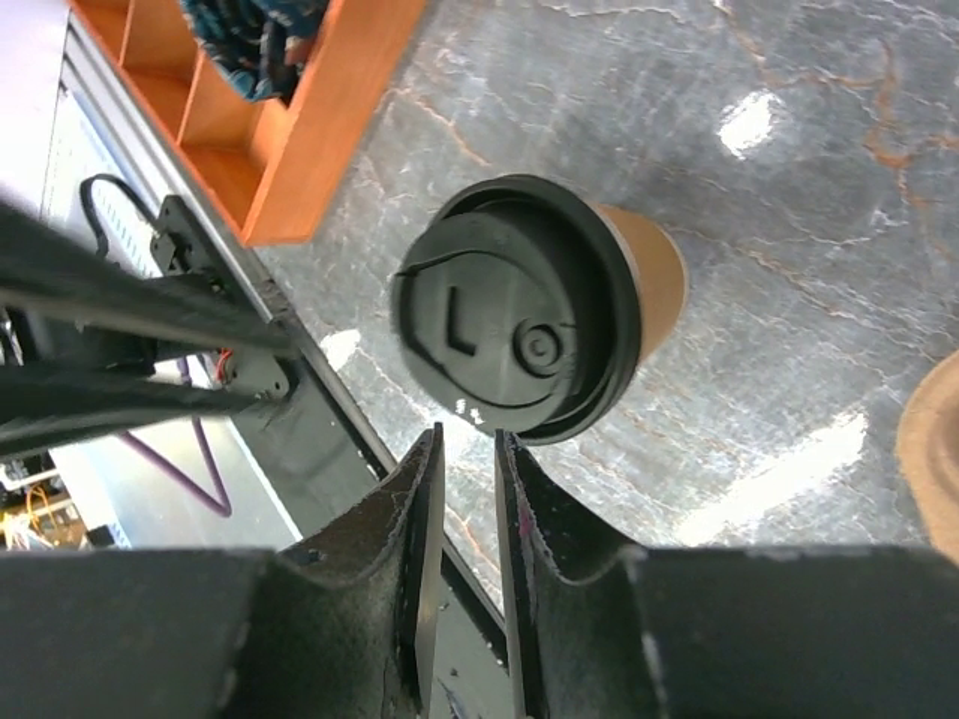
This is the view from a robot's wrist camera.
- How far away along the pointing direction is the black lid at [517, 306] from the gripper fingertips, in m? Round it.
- 0.04 metres
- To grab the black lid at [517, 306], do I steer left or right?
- right
